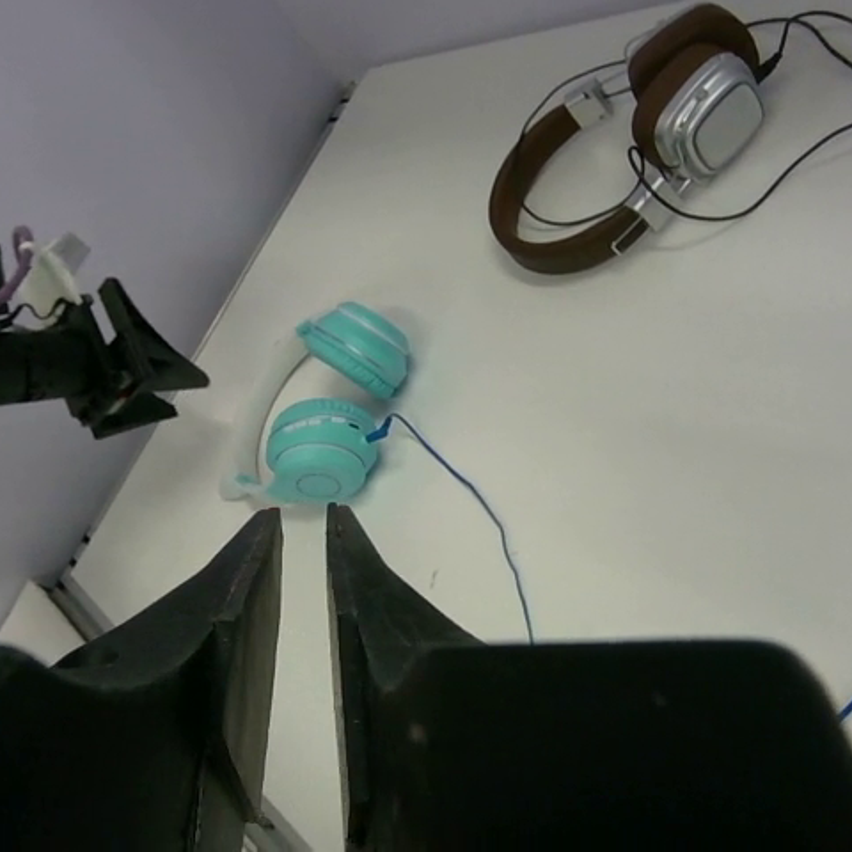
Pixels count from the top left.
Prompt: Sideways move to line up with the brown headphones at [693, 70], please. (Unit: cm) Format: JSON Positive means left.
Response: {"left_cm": -23.3}

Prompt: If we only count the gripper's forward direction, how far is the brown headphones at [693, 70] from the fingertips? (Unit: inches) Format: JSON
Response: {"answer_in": 14.4}

